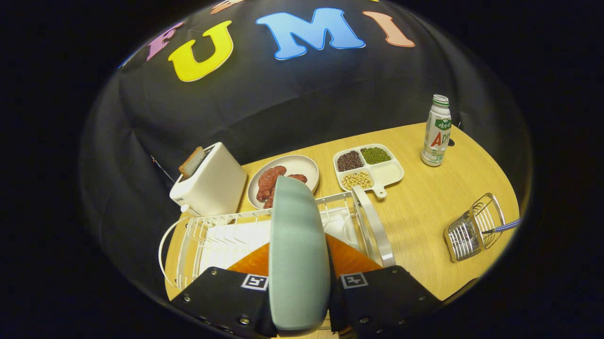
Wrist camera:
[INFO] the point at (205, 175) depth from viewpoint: 299 millimetres
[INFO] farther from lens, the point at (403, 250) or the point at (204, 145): the point at (204, 145)
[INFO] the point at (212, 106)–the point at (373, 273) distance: 672 millimetres
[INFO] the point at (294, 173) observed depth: 438 millimetres
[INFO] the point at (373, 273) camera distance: 63 millimetres
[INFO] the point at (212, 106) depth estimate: 457 millimetres
